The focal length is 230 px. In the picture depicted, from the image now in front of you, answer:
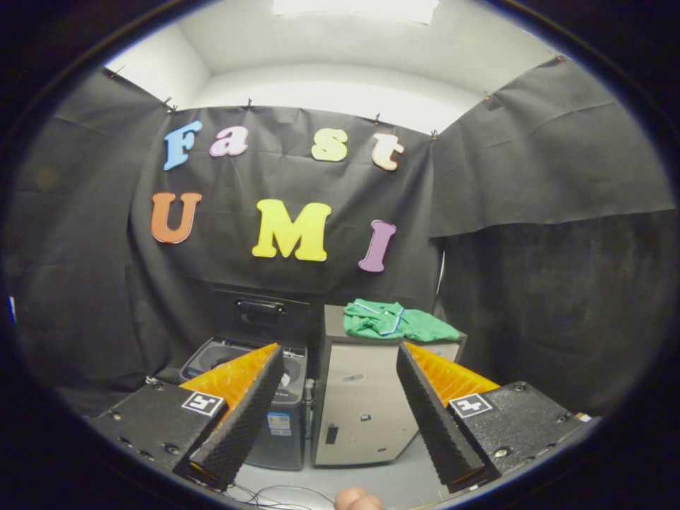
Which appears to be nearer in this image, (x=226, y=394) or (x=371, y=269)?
(x=226, y=394)

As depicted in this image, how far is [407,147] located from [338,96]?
57.8cm

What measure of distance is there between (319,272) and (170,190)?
1.012 meters

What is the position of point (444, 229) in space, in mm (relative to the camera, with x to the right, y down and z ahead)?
(522, -146, 1054)

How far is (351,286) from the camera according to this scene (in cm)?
114.4

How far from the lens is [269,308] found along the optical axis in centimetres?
75.6

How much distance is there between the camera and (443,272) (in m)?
1.124

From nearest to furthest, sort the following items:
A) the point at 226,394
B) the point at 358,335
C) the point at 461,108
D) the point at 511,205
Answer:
the point at 226,394 < the point at 358,335 < the point at 511,205 < the point at 461,108

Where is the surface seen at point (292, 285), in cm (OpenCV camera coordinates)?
(-23.0, 16.8, 109.1)

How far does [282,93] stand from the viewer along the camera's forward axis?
3.336 feet

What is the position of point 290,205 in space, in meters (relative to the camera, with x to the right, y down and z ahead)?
(-0.245, -0.276, 1.077)

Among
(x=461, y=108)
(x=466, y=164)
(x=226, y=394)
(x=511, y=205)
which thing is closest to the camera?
(x=226, y=394)

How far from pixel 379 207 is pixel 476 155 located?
595 millimetres

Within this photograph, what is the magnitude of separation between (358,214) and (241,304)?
2.414ft

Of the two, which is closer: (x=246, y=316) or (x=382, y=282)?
(x=246, y=316)

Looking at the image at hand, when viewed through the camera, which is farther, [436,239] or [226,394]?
[436,239]

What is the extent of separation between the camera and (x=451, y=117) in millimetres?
1144

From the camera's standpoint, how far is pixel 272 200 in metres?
1.060

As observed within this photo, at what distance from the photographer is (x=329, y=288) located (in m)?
1.122

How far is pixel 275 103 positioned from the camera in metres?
1.030

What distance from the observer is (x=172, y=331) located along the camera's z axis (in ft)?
3.217

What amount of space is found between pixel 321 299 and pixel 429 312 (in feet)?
1.953

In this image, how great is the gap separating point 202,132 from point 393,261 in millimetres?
1421
